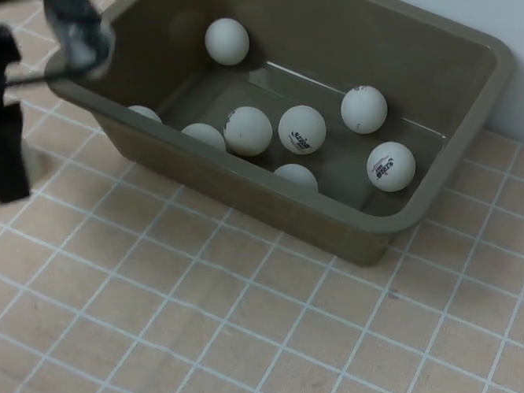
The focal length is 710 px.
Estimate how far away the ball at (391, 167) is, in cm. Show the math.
Physical size ≈ 3.9 cm
Edges: (391, 142), (391, 191)
Apparent size = 191 - 142 = 49 px
Distance = focal length * physical size / apparent size = 710 * 3.9 / 49 = 56.5 cm
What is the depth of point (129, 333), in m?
0.51
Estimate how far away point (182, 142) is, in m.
0.49
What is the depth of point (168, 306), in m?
0.53
